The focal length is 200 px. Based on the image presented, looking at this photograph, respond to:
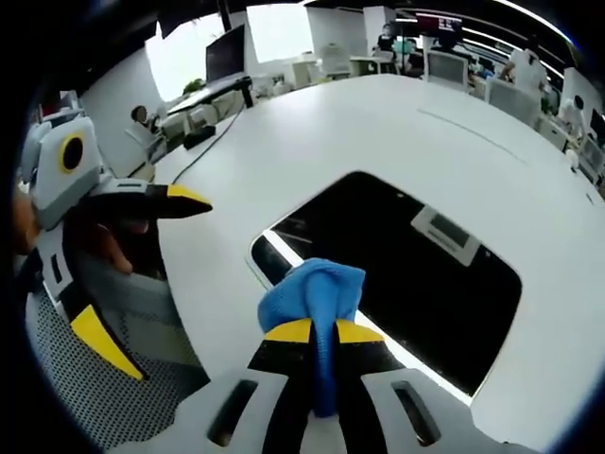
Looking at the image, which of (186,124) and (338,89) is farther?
(186,124)

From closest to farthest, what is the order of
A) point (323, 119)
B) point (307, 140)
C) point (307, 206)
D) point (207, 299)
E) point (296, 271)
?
point (296, 271) → point (207, 299) → point (307, 206) → point (307, 140) → point (323, 119)

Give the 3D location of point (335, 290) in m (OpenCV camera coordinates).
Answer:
(0.013, 0.037, 0.122)

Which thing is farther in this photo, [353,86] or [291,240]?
[353,86]

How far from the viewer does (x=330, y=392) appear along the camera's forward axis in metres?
0.07

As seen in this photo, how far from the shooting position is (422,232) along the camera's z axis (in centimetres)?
16.3

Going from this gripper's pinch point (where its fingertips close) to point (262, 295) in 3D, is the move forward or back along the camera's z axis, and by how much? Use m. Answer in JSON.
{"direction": "forward", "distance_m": 0.027}

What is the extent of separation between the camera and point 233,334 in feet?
0.45

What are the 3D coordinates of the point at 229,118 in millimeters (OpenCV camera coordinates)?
(-270, -360, 517)

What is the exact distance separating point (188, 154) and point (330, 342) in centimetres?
50.1

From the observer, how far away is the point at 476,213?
17.0 cm

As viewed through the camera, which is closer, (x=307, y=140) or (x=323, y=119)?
(x=307, y=140)

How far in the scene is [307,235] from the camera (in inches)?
7.10

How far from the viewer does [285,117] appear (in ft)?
1.34

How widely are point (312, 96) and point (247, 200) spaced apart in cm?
48.1

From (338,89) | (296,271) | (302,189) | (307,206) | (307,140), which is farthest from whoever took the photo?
(338,89)

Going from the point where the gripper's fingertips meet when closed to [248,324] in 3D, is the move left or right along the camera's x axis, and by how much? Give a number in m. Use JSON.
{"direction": "left", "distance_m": 0.064}

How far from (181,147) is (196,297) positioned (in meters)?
0.51

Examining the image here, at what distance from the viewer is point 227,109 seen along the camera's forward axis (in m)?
0.88

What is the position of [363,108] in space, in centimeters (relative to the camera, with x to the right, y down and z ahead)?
(11.5, -29.1, 39.4)

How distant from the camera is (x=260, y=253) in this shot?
0.574ft

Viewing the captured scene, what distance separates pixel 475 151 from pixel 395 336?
343 mm

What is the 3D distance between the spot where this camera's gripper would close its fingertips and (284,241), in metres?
0.08

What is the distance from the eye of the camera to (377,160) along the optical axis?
24.7 cm

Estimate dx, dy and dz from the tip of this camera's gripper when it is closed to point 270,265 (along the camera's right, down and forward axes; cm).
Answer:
(-4.8, -2.7, 3.8)

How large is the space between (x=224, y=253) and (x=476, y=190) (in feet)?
1.02

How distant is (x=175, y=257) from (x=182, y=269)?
2.6 cm
